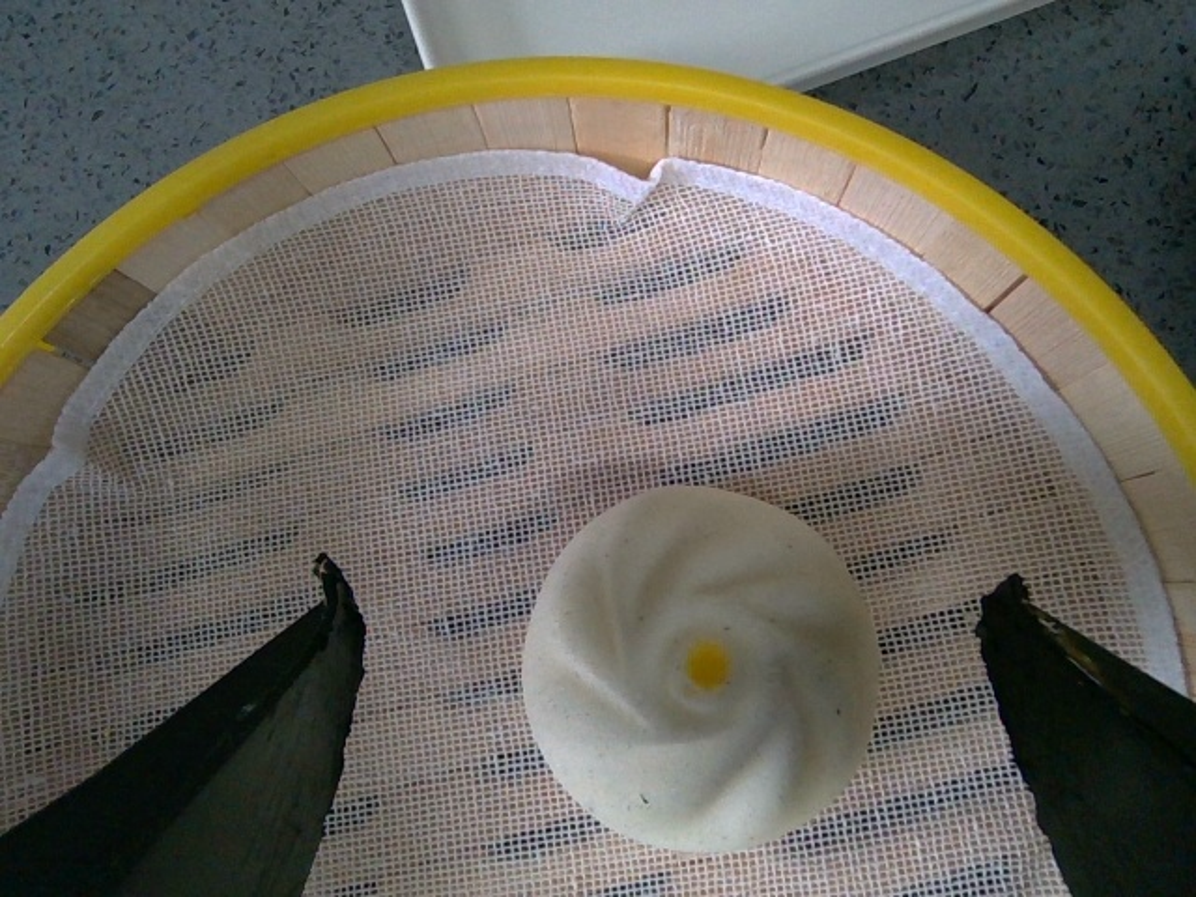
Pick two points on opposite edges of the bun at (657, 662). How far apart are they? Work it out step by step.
Actual size ≈ 5.4 cm
Edges: (525, 641), (875, 699)
Size in the image = sqrt((875 - 525)^2 + (699 - 641)^2) = 355 px
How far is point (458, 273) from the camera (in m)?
0.151
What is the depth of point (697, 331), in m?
0.150
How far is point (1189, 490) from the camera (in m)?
0.107
